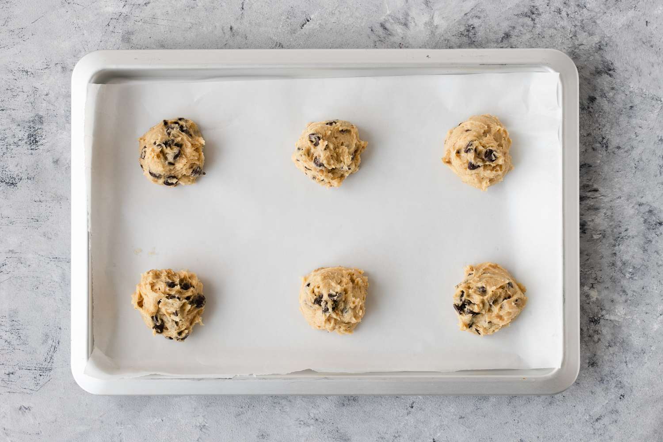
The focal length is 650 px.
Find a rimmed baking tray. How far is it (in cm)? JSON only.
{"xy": [318, 69], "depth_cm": 51.0}
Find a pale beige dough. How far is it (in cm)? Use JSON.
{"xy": [329, 152], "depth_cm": 50.0}
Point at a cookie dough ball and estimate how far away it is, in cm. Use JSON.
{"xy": [478, 151], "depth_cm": 49.5}
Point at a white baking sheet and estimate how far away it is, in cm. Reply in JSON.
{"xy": [324, 225], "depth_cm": 52.2}
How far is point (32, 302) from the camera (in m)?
0.541
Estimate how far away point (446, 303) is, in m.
0.517
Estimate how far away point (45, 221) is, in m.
0.539
